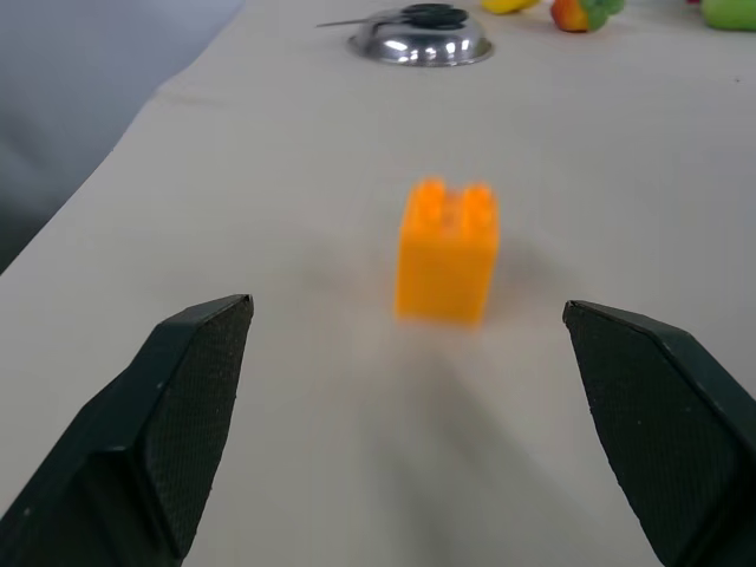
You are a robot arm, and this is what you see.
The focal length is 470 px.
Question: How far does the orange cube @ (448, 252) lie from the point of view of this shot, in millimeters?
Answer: 160 mm

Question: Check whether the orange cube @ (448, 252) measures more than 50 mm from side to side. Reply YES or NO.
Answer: NO

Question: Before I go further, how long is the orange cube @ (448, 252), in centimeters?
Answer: 4.9 cm

